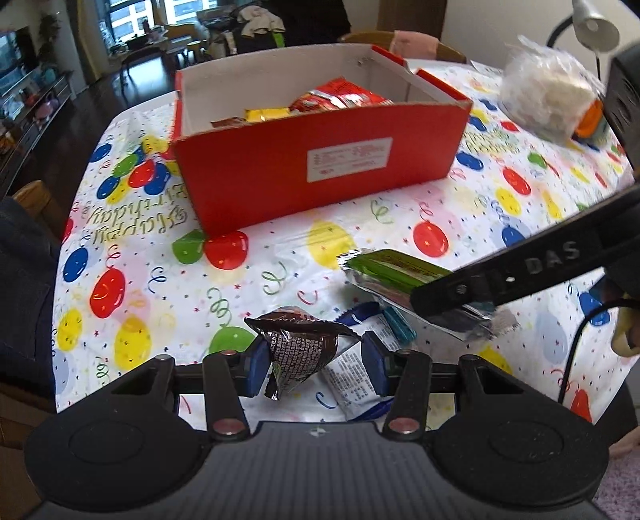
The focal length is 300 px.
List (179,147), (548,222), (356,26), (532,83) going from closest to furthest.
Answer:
(179,147)
(548,222)
(532,83)
(356,26)

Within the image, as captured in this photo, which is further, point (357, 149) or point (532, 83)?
point (532, 83)

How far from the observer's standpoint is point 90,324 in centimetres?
21.4

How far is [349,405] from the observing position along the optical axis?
17.8 cm

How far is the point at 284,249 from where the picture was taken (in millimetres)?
261

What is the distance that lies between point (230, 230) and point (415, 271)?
0.17 metres

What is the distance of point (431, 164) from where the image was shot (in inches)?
11.69

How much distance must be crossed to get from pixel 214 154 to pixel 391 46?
913 millimetres

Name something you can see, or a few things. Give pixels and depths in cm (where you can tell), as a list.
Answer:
- red cardboard box (320,168): 24.9 cm
- clear plastic bag (548,100)
- brown chocolate packet (298,352): 14.5 cm
- balloon-print tablecloth (160,280): 24.2 cm

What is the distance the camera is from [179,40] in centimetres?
303.5

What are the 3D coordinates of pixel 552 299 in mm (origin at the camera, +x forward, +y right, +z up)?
(236, 240, -33)

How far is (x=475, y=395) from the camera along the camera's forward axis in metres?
0.07

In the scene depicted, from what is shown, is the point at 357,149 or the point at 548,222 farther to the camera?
the point at 548,222

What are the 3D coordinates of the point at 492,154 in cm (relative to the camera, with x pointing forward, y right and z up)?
(36.9, 26.1, 16.7)

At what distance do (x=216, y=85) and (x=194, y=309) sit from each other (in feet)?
0.96

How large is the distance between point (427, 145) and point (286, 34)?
1842mm

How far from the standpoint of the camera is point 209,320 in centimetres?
22.3

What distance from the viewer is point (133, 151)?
363mm
